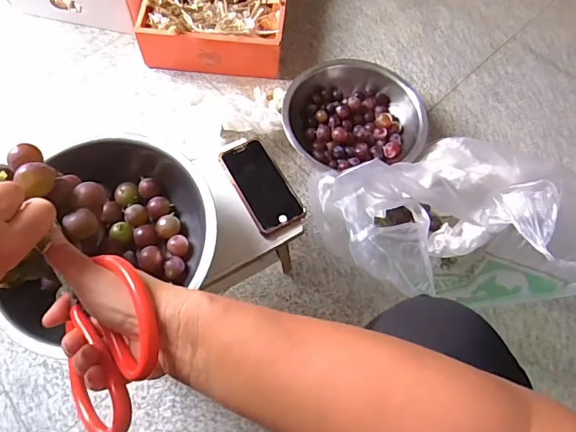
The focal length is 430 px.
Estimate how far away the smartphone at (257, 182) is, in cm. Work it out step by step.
Edge pixels: (236, 145), (286, 227)
True size across the line of sight ≈ 13.4 cm
Size in pixels = √((286 - 236)² + (227 - 145)²) = 96 px
Depth = focal length · true size / size in pixels = 430 · 13.4 / 96 = 60.0 cm
